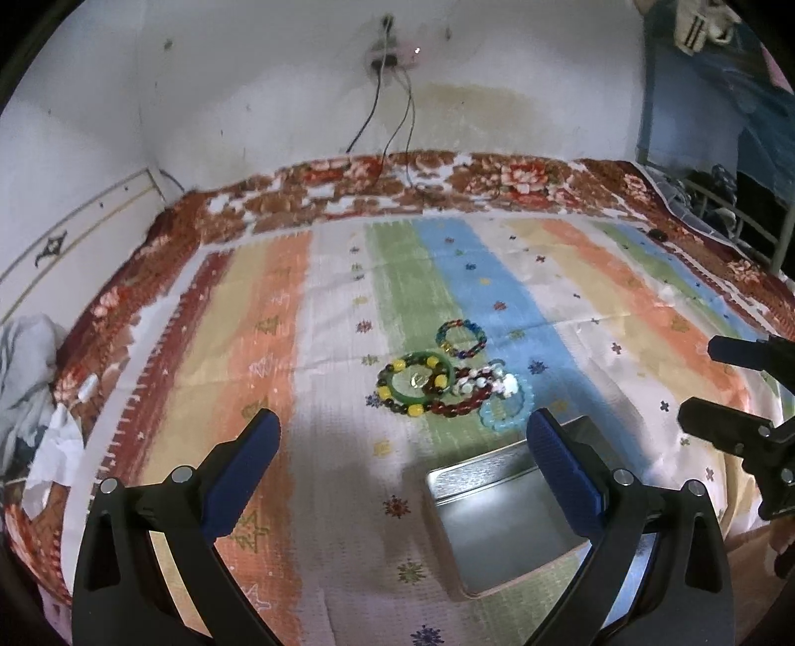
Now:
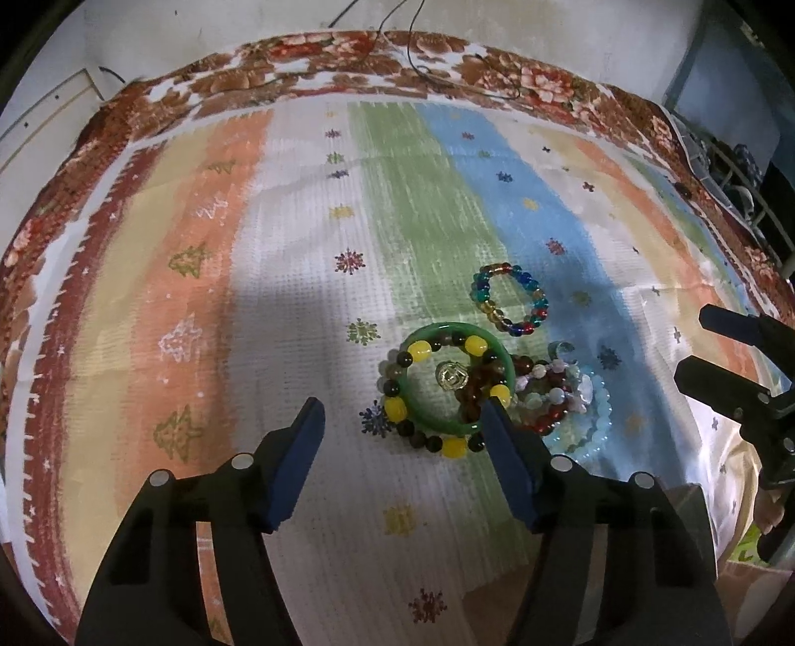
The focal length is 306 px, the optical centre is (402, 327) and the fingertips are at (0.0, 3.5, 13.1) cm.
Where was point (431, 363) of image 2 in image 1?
[407, 373]
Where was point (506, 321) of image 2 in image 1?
[455, 350]
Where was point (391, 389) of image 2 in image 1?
[381, 382]
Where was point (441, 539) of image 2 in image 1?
[406, 461]
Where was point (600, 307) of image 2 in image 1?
[532, 338]
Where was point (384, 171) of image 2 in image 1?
[387, 273]
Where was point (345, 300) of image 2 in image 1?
[361, 346]
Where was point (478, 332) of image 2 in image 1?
[433, 354]
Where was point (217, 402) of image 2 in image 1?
[285, 394]
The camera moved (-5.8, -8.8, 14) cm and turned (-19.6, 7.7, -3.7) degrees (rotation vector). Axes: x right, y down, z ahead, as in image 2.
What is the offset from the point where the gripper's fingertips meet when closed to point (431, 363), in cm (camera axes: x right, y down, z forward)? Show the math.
Same point in image 1: (407, 373)
Lens distortion: small
With the camera's turn undone = (407, 373) rotated by (19.6, -7.7, 3.7) degrees = (366, 266)
Shift in y = 266 - 363 = -97 px
Pixels from centre = 266 - 327 = -61 px
Depth = (focal length * move down - pixels from centre * move ahead) / shift = (306 * (-8.8) - (-61) * 14) / (-97) = (-2692.8 - (-854)) / (-97) = -1838.8 / (-97) = 19.0 cm
Right of the camera = (x - centre x) * depth / focal length = (431 - 402) * 19.0 / 306 = 1.8 cm
Down from the camera = (y - centre y) * depth / focal length = (363 - 327) * 19.0 / 306 = 2.2 cm
From the fingertips = (right, down, depth) - fingertips = (1.8, 2.2, 19.0) - (0.0, 3.5, 13.1) = (1.8, -1.3, 5.9) cm
Would the fingertips close on that exact spot? no
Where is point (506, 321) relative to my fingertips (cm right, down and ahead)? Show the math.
Same point in image 1: (455, 350)
Lens distortion: small
With the camera's turn undone = (455, 350) rotated by (19.6, -7.7, 3.7) degrees = (416, 246)
Shift in x = 416 - 506 = -90 px
Pixels from centre = 416 - 402 = 14 px
Depth = (focal length * move right - pixels from centre * move ahead) / shift = (306 * (-5.8) - 14 * 14) / (-90) = (-1774.8 - 196) / (-90) = -1970.8 / (-90) = 21.9 cm
Right of the camera: about 7.7 cm
Down from the camera: about -0.4 cm
From the fingertips = (right, down, depth) - fingertips = (7.7, -0.4, 21.9) - (0.0, 3.5, 13.1) = (7.7, -3.9, 8.8) cm
Would the fingertips close on that exact spot? no
